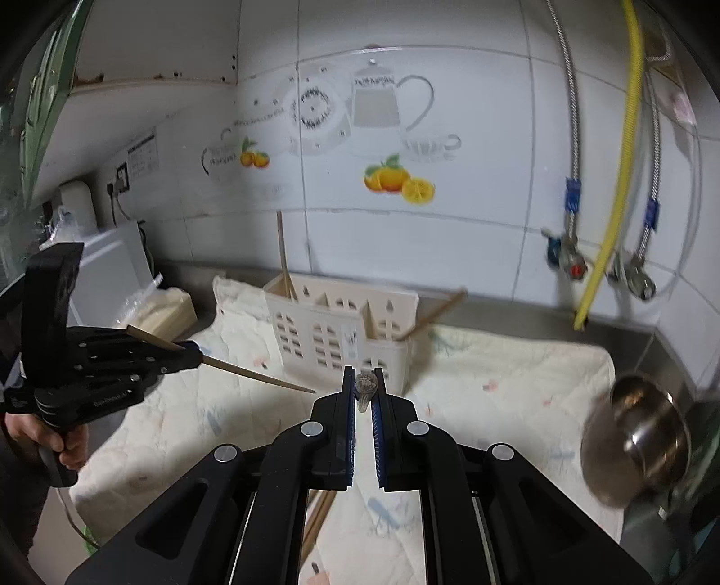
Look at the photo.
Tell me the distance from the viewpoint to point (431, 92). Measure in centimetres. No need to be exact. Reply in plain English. Seen from the camera, point (431, 92) lies at a depth of 27 centimetres.
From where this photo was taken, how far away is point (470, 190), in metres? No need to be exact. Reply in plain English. Seen from the camera, point (470, 190) lies at a depth of 0.32 metres.
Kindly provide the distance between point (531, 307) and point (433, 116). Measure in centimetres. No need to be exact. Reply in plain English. Measured in 3D, the distance from point (531, 307) to point (433, 116) is 30 centimetres.
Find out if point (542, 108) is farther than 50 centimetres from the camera no
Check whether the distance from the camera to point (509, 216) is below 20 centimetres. no
